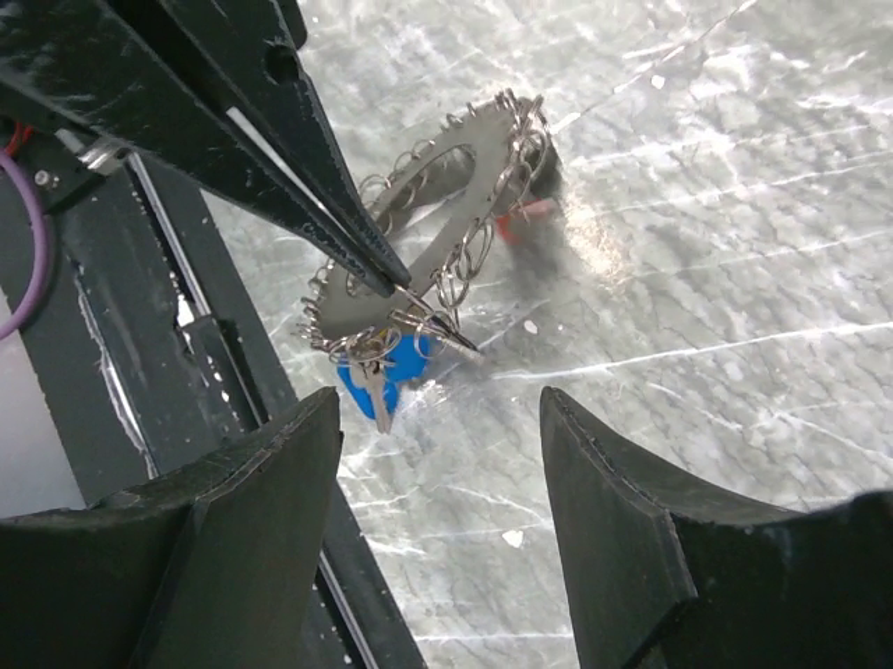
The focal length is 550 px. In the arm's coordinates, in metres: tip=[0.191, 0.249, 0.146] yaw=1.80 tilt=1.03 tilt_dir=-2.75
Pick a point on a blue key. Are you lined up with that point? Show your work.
Blue key: at (406, 358)
Where the gripper would land if it went straight down: (517, 403)
Error right in the picture ~ -0.053 m
Error up in the picture ~ 0.022 m
Picture right, in the arm's axes = (cos(yaw), sin(yaw)) = (cos(1.80), sin(1.80)) = (-0.227, 0.974)
Picture up, in the arm's axes = (-sin(yaw), cos(yaw)) = (-0.974, -0.227)
Move = error right * picture right + error up * picture up = -0.053 * (-0.227, 0.974) + 0.022 * (-0.974, -0.227) = (-0.009, -0.057) m
Target = tip + move = (0.191, 0.249) + (-0.009, -0.057) = (0.182, 0.192) m
Distance to move = sqrt((-0.009)**2 + (-0.057)**2) = 0.058 m
Lined up (within 0.02 m)? 0.058 >= 0.02, so no
